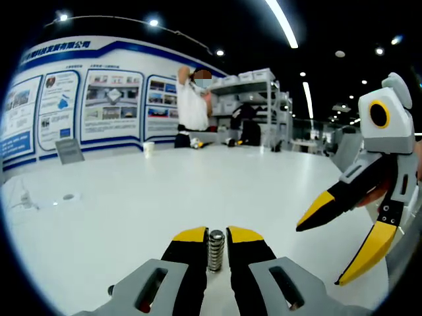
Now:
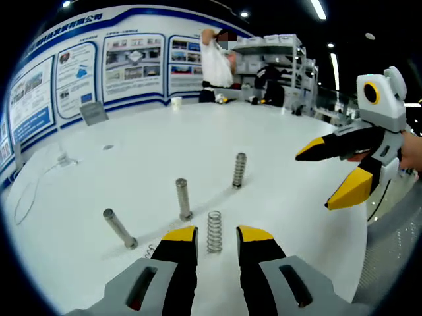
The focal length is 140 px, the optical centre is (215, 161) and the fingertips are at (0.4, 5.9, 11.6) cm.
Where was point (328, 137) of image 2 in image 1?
[336, 188]
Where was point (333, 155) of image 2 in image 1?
[344, 209]
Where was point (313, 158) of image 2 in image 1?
[320, 222]
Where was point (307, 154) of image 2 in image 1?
[313, 218]
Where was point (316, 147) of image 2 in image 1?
[324, 207]
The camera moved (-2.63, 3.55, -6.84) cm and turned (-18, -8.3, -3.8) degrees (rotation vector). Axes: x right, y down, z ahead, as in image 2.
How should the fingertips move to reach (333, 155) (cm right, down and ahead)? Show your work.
In image 1: (344, 209)
Lens distortion: too large to triangulate
Depth ≈ 14.7 cm
Right of the camera ≈ 17.1 cm
Down from the camera ≈ -0.9 cm
Offset = (right, down, depth) − fingertips = (17.1, -0.9, 14.7) − (0.4, 5.9, 11.6) = (16.7, -6.8, 3.1) cm
Between the fingers? no
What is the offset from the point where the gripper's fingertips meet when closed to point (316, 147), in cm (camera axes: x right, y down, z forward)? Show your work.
In image 1: (324, 207)
Lens distortion: large, but it has little effect on this depth
With the camera's turn undone = (324, 207) rotated by (18, 8.3, 3.8) degrees = (350, 172)
Parallax in x = 350 − 316 = 34 px
Pixels from centre = 350 − 215 = 135 px
Depth = (focal length × move right − pixels from centre × move ahead) ÷ parallax = (140 × (-2.63) − 135 × (-6.84)) ÷ 34 = (-368.2 − (-923.4)) ÷ 34 = 555.2 ÷ 34 = 16.3 cm
Right of the camera ≈ 14.7 cm
Down from the camera ≈ -2.0 cm
Offset = (right, down, depth) − fingertips = (14.7, -2.0, 16.3) − (0.4, 5.9, 11.6) = (14.3, -7.9, 4.7) cm
Between the fingers? no
